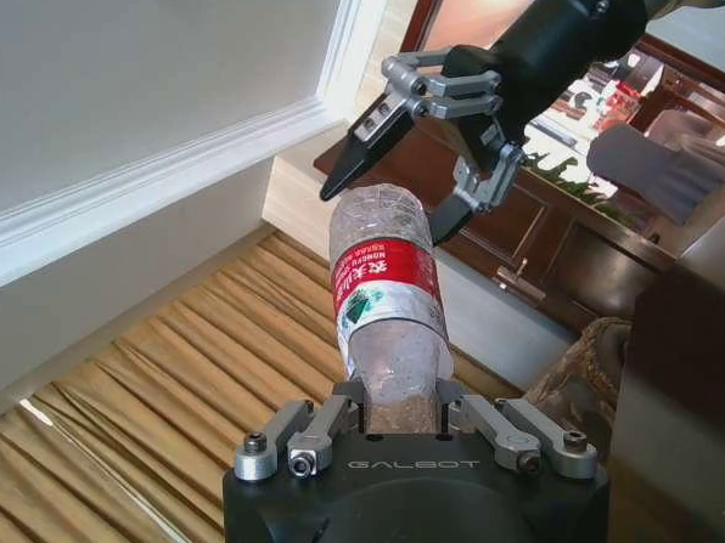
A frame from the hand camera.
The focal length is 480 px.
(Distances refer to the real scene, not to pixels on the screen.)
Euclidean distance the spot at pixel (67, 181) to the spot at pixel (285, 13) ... 4.2 ft.
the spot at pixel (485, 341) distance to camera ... 7.9 ft.
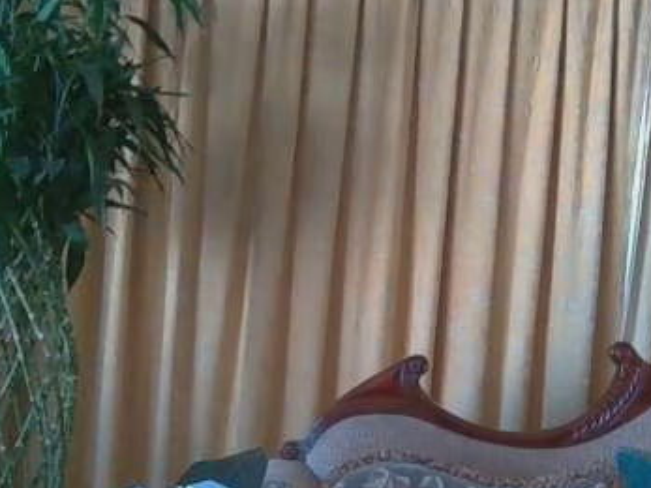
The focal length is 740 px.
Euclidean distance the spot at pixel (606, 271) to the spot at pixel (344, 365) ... 3.1 ft.
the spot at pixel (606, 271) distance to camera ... 8.0 ft.
